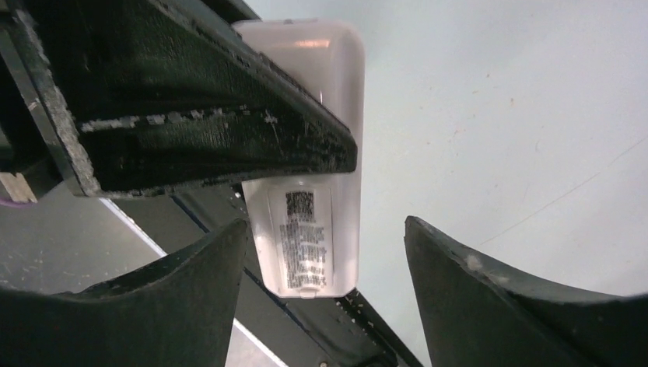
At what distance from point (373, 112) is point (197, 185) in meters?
0.242

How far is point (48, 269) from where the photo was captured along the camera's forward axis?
0.404m

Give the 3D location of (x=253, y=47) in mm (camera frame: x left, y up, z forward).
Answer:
(22, 42, 103)

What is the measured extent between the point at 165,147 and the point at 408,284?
351 mm

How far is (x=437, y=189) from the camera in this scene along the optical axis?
0.349m

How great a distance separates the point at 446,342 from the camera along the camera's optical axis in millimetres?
97

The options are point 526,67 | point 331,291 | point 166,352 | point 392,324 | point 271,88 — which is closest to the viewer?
point 166,352

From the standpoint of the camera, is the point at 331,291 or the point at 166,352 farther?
the point at 331,291

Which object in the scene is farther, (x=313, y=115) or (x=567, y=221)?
(x=567, y=221)

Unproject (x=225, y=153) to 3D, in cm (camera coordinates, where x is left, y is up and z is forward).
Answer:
(3.2, 1.0, 10.9)

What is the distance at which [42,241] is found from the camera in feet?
1.276

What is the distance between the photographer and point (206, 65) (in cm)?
9.3

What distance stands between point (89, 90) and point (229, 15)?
0.051m

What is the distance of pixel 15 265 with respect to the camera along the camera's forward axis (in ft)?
1.322

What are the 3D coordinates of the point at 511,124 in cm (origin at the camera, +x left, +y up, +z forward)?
(-18.2, 5.8, 32.1)

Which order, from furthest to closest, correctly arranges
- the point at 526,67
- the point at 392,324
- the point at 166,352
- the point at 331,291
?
the point at 392,324 > the point at 526,67 > the point at 331,291 > the point at 166,352

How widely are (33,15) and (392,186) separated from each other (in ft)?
1.015

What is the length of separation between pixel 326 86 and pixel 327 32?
16mm

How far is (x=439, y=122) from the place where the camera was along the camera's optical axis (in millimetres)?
323

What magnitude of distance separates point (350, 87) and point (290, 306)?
0.358m

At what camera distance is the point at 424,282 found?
0.386 ft

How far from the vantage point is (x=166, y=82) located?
9.5cm

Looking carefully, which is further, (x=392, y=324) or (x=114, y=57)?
(x=392, y=324)
